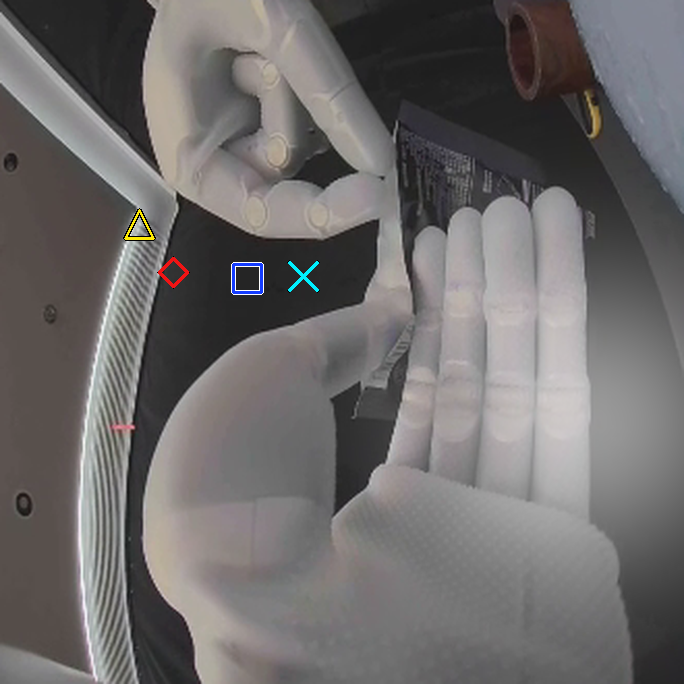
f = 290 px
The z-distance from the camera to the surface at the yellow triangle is 121.5 cm.
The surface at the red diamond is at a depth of 123.8 cm.
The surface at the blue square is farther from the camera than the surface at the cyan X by 12.6 cm.
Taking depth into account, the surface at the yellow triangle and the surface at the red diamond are 31.0 cm apart.
